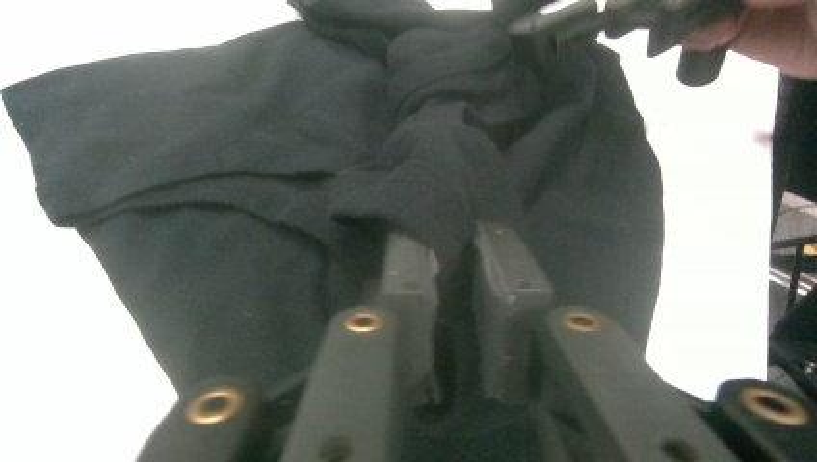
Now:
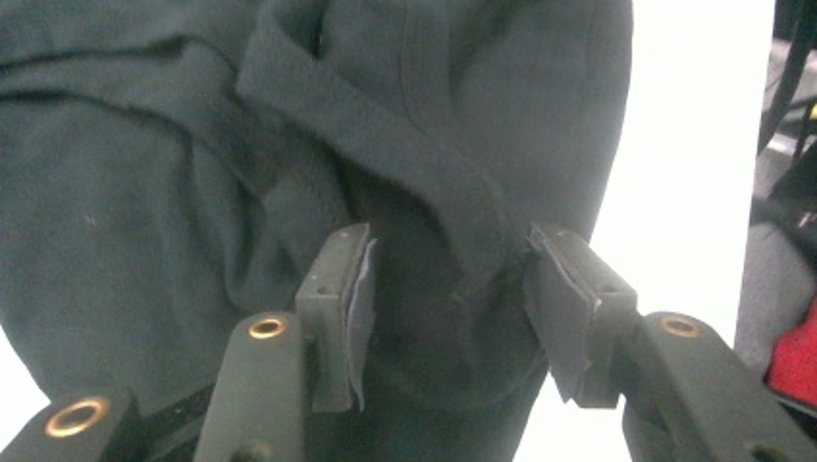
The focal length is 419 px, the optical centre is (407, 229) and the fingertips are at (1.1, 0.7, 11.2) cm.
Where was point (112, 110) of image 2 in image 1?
[266, 224]
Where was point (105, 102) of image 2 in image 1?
[260, 216]
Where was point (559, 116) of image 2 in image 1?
[613, 264]
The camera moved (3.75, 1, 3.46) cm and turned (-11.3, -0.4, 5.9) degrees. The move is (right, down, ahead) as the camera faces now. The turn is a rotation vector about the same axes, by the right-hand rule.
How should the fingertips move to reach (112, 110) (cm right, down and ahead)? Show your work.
Match in image 1: (266, 224)
Lens distortion: small
With the camera's turn undone = (266, 224) rotated by (11.3, 0.4, -5.9) degrees = (263, 155)
Parallax in x = 263 - 112 = 151 px
Pixels from centre = 263 - 407 = -144 px
Depth = (focal length * move right - pixels from centre * move ahead) / parallax = (419 * 3.75 - (-144) * 3.46) / 151 = (1571.25 - (-498.24)) / 151 = 2069.49 / 151 = 13.7 cm
Right of the camera ≈ -9.8 cm
Down from the camera ≈ -4.0 cm
From the fingertips = (right, down, depth) - fingertips = (-9.8, -4.0, 13.7) - (1.1, 0.7, 11.2) = (-10.9, -4.7, 2.5) cm
If I closed now, would that point be between the fingertips? no
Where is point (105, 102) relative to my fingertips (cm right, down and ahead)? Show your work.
Match in image 1: (260, 216)
Lens distortion: small
With the camera's turn undone = (260, 216) rotated by (11.3, 0.4, -5.9) degrees = (255, 148)
Parallax in x = 255 - 105 = 150 px
Pixels from centre = 255 - 407 = -152 px
Depth = (focal length * move right - pixels from centre * move ahead) / parallax = (419 * 3.75 - (-152) * 3.46) / 150 = (1571.25 - (-525.92)) / 150 = 2097.17 / 150 = 14.0 cm
Right of the camera = (x - centre x) * depth / focal length = (105 - 407) * 14.0 / 419 = -10.1 cm
Down from the camera = (y - centre y) * depth / focal length = (102 - 229) * 14.0 / 419 = -4.2 cm
From the fingertips = (right, down, depth) - fingertips = (-10.1, -4.2, 14.0) - (1.1, 0.7, 11.2) = (-11.2, -4.9, 2.8) cm
If I closed now, would that point be between the fingertips? no
